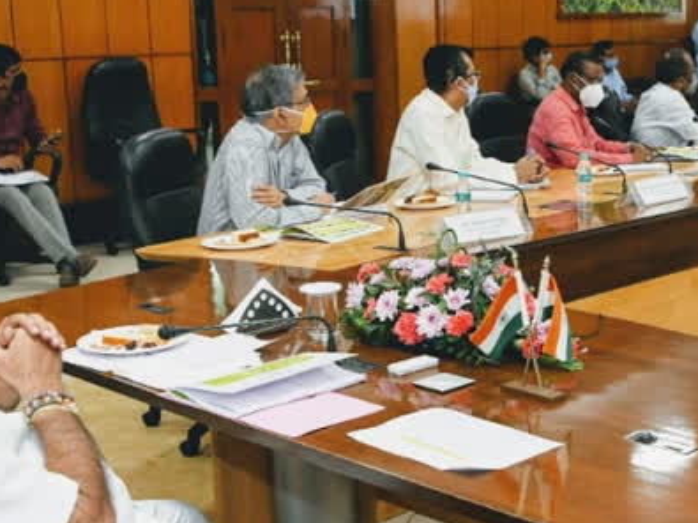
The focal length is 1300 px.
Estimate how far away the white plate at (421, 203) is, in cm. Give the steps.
Edge pixels: (395, 204), (455, 204)
Real size ≈ 20.8 cm
Size in the image = 455 − 395 = 60 px
Depth = focal length × real size / size in the image = 1300 × 20.8 / 60 = 450.7 cm
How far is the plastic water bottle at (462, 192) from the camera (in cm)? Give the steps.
Edge pixels: (460, 167), (464, 210)
Real size ≈ 14.8 cm
Size in the image = √((464 − 460)² + (210 − 167)²) = 43 px
Depth = focal length × real size / size in the image = 1300 × 14.8 / 43 = 447.4 cm
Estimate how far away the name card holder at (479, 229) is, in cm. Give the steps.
Edge pixels: (440, 233), (525, 223)
Real size ≈ 25.0 cm
Size in the image = √((525 − 440)² + (233 − 223)²) = 86 px
Depth = focal length × real size / size in the image = 1300 × 25.0 / 86 = 377.9 cm
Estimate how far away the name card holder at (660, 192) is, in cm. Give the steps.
Edge pixels: (628, 195), (690, 185)
Real size ≈ 21.9 cm
Size in the image = √((690 − 628)² + (195 − 185)²) = 63 px
Depth = focal length × real size / size in the image = 1300 × 21.9 / 63 = 451.9 cm
